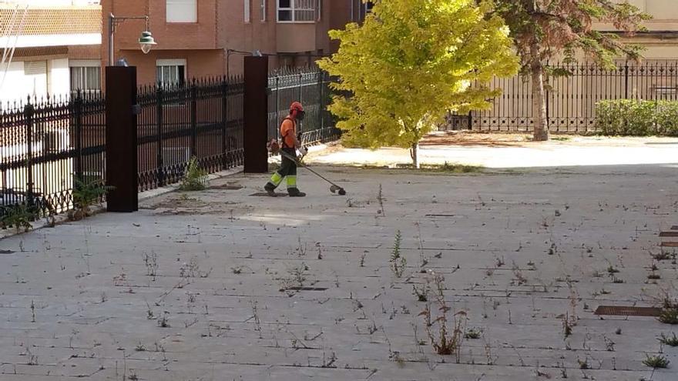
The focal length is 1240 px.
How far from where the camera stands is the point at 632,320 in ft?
30.9

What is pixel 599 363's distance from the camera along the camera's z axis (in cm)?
807

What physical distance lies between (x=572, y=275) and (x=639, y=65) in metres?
24.6

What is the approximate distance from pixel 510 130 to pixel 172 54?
36.7 ft

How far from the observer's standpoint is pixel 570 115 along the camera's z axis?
3938 cm

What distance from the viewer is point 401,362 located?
26.7 ft

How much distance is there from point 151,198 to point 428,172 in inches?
279

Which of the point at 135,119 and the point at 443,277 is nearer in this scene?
the point at 443,277

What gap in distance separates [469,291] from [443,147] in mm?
20248

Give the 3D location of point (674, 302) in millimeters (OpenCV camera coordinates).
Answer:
(2678, 898, 9906)

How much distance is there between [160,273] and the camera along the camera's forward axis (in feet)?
38.4

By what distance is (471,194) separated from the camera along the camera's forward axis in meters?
19.6

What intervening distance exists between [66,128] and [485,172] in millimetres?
9994

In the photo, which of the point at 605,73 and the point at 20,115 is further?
the point at 605,73

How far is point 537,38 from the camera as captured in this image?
32.3m

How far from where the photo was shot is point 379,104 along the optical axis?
24.3m

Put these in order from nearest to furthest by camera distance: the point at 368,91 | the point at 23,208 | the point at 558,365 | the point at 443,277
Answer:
the point at 558,365
the point at 443,277
the point at 23,208
the point at 368,91

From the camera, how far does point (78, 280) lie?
11.4 meters

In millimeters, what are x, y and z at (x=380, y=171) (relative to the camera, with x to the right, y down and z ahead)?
(802, -375, 24141)

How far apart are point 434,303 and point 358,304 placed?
622 mm

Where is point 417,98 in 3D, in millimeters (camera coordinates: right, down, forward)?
(1519, -1763, 23875)

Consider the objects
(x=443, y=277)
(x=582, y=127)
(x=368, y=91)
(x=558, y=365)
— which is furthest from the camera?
(x=582, y=127)
